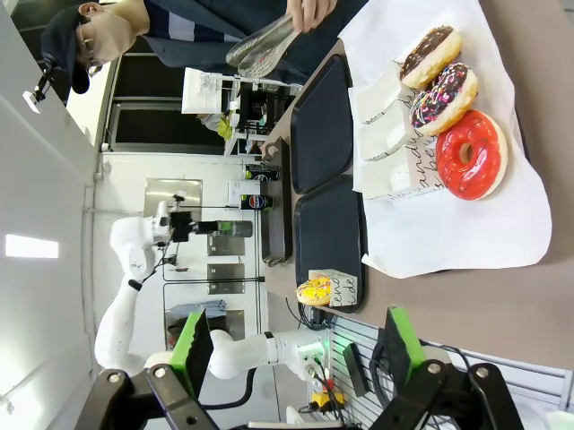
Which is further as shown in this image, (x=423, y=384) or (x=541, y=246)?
(x=541, y=246)

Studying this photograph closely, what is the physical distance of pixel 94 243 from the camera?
10.782ft

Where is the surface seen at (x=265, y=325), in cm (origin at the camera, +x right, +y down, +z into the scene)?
(-26.4, 121.6, 364.4)

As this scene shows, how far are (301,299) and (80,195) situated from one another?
10.344 feet

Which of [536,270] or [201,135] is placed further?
[201,135]

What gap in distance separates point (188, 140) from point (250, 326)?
7.622 ft

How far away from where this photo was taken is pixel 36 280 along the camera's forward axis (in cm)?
206.0

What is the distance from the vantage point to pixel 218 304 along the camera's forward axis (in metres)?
3.52

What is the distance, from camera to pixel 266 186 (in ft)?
3.94

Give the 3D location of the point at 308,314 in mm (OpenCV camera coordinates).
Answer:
(69, 317, 1066)

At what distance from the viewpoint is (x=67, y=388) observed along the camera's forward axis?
7.529 feet

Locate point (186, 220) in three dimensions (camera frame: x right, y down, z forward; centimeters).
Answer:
(-29.0, -0.2, 90.4)

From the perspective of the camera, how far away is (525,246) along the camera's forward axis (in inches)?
9.94

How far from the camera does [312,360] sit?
1.00m

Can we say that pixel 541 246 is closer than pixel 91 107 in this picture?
Yes

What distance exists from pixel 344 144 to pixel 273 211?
1.732 ft

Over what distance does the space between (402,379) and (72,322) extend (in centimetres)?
342.5

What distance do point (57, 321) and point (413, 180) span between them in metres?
3.14

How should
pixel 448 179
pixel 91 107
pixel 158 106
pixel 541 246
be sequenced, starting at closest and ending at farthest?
1. pixel 541 246
2. pixel 448 179
3. pixel 91 107
4. pixel 158 106

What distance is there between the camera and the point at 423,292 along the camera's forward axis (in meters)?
0.41

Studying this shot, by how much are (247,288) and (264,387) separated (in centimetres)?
120.3

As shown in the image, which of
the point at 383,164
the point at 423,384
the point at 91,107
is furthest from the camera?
the point at 91,107

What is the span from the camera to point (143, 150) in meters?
3.52
